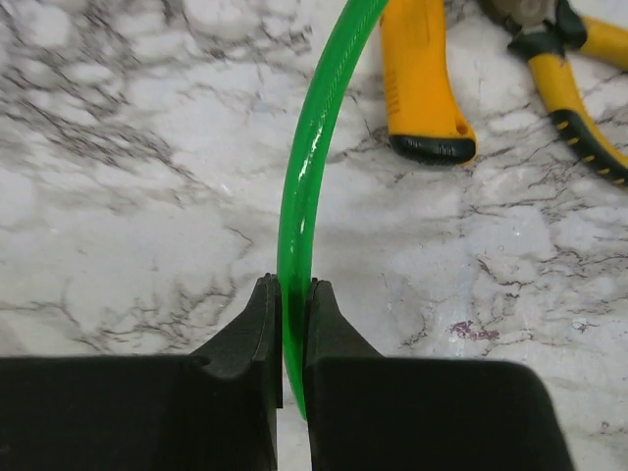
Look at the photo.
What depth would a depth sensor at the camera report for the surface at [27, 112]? ~8.0 inches
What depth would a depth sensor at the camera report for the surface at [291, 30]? ~7.7 inches
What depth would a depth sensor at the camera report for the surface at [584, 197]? ~7.6 inches
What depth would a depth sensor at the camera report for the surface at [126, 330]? ~8.2 inches
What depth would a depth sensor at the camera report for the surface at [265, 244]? ~8.0 inches
